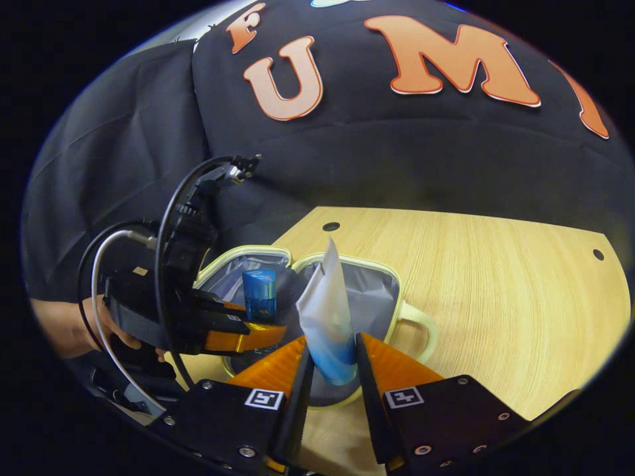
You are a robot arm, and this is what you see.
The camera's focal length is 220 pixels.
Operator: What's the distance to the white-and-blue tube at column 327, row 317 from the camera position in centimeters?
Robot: 10.2
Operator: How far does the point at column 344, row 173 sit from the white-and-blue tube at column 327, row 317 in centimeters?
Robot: 56.5
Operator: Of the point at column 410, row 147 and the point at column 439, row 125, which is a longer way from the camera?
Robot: point at column 410, row 147
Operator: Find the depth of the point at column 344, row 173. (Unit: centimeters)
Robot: 59.8
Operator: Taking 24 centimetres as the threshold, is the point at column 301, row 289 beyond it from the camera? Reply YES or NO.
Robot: YES
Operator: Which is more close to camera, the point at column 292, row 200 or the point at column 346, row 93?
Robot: point at column 346, row 93
